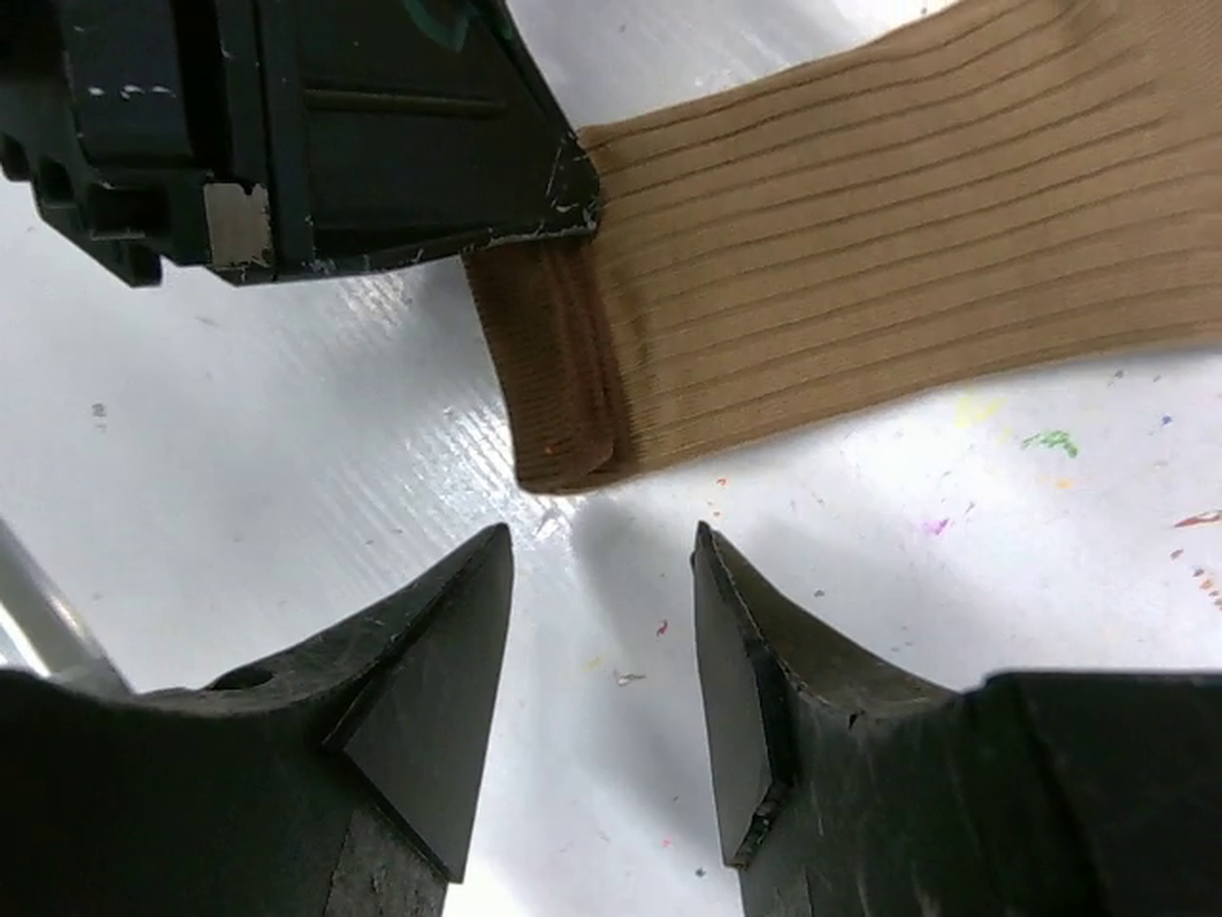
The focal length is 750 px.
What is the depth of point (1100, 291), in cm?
15.3
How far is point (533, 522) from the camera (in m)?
0.179
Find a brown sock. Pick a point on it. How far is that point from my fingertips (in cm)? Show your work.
Where the fingertips would meet: pixel (599, 548), depth ≈ 14.9 cm
Brown sock: pixel (969, 195), depth ≈ 15.8 cm
Forward = object depth - fingertip depth = 15.8 - 14.9 = 0.9 cm
Right of the fingertips ≈ 7.8 cm
Down from the fingertips ≈ -7.3 cm
Total distance = sqrt(forward^2 + right^2 + down^2) = sqrt(0.9^2 + 7.8^2 + (-7.3)^2) = 10.7 cm
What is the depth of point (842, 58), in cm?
16.2
